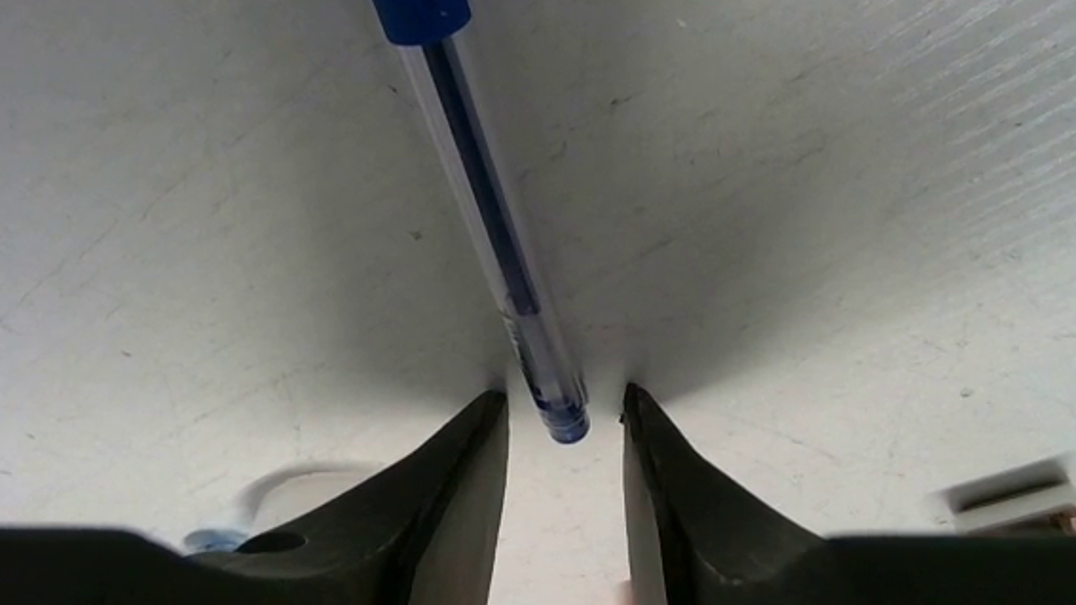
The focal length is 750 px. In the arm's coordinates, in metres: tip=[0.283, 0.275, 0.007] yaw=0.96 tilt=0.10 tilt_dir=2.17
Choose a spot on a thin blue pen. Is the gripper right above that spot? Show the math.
Thin blue pen: at (484, 215)
Where the gripper would land: (563, 402)
Offset right in the picture ~ -0.011 m
Offset up in the picture ~ 0.051 m
Picture right, in the arm's axes = (cos(yaw), sin(yaw)) = (cos(0.96), sin(0.96)) = (0.574, 0.819)
Picture up, in the arm's axes = (-sin(yaw), cos(yaw)) = (-0.819, 0.574)
Move = offset right * picture right + offset up * picture up = -0.011 * (0.574, 0.819) + 0.051 * (-0.819, 0.574) = (-0.048, 0.020) m
New position = tip + move = (0.283, 0.275) + (-0.048, 0.020) = (0.235, 0.295) m
Distance to move = sqrt((-0.048)**2 + 0.020**2) = 0.052 m
Lined up (within 0.02 m)? 0.052 >= 0.02, so no
